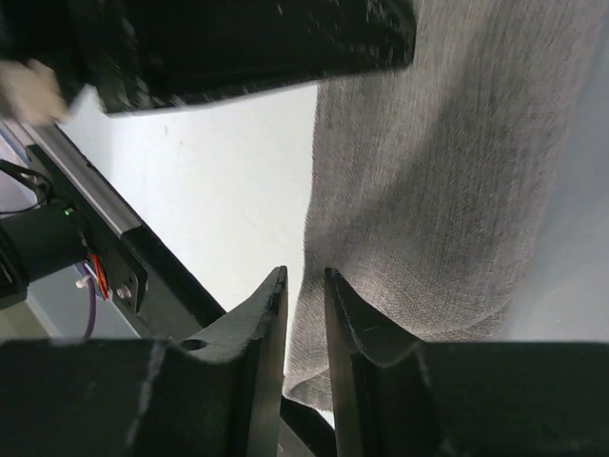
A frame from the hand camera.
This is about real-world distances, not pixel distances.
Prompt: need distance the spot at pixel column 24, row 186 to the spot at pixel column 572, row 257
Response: 19.5 inches.

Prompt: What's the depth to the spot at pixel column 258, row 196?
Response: 8.0 inches.

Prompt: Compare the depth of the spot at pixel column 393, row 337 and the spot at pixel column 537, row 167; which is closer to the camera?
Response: The spot at pixel column 393, row 337.

